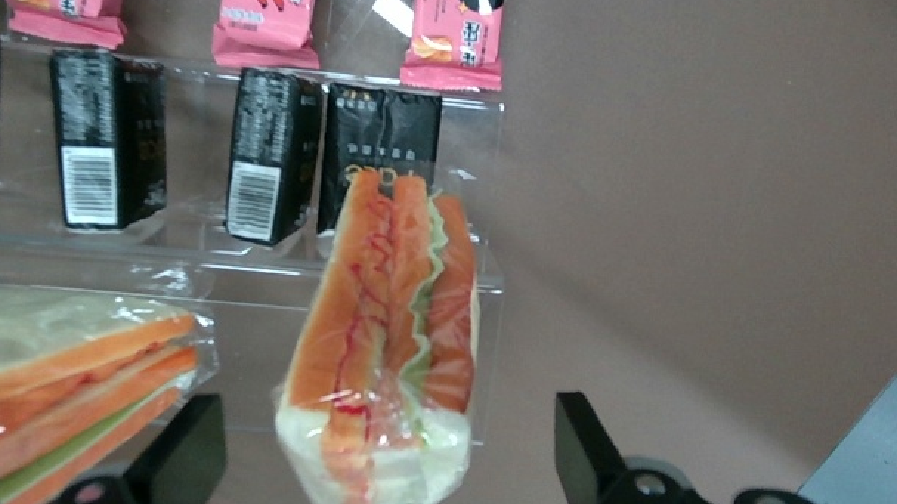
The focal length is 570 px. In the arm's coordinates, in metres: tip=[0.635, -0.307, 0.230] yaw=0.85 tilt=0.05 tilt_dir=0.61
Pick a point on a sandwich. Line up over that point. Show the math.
Sandwich: pixel (389, 345)
Where the gripper would land: (394, 398)
Offset right in the image: about -0.001 m
Offset up in the image: about 0.015 m
Image right, in the arm's axes = (cos(yaw), sin(yaw)) = (cos(0.85), sin(0.85)) = (0.660, 0.751)
Image up, in the arm's axes = (-sin(yaw), cos(yaw)) = (-0.751, 0.660)
Move = offset right * image right + offset up * image up = -0.001 * (0.660, 0.751) + 0.015 * (-0.751, 0.660) = (-0.012, 0.009) m
Target = tip + move = (0.635, -0.307) + (-0.012, 0.009) = (0.623, -0.298) m
Distance to move = sqrt((-0.012)^2 + 0.009^2) = 0.015 m
Lined up to begin with (within 0.02 m)? 0.015 < 0.02, so yes
